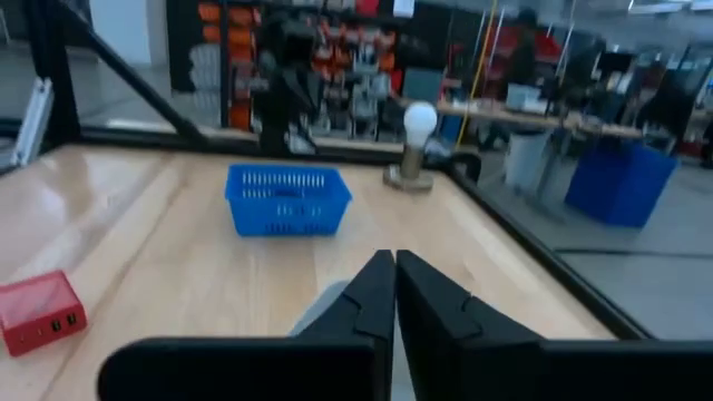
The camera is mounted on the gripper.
### Would a ruler show the blue tray at (287, 201) as wider than 10 cm?
yes

### Could you estimate how far the blue tray at (287, 201) is from the camera in centimetres?
42.9 cm

### how far away is the red charger block at (42, 316) from the blue tray at (287, 201)
(Unit: centimetres)
23.8 cm

### Compute the depth of the red charger block at (42, 316) in camera coordinates. (Unit: centimetres)
26.3 cm

